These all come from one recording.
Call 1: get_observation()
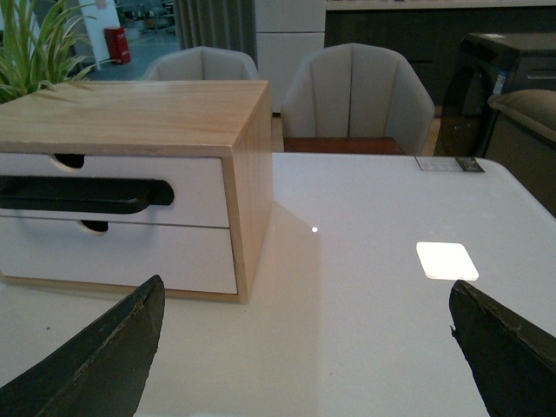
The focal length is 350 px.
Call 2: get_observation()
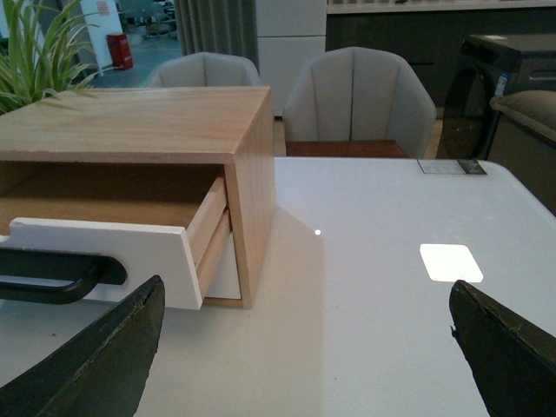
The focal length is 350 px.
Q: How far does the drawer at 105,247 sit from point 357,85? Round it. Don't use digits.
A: one hundred ten centimetres
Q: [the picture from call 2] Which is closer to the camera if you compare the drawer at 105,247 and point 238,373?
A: the drawer at 105,247
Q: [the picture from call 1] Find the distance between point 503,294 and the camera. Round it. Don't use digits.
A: forty-six centimetres
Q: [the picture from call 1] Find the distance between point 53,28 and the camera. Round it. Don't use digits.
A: sixty-four centimetres
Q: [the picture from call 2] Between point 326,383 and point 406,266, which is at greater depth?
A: point 406,266
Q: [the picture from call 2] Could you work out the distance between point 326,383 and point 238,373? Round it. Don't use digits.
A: ten centimetres
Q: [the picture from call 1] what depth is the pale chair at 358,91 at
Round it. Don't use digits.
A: one hundred nineteen centimetres
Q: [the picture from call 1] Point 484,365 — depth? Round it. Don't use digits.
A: eight centimetres
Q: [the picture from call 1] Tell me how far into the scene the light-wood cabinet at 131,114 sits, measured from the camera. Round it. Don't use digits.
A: forty-one centimetres
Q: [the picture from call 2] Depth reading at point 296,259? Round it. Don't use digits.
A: fifty-four centimetres
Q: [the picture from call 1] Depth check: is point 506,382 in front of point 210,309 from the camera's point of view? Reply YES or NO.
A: YES
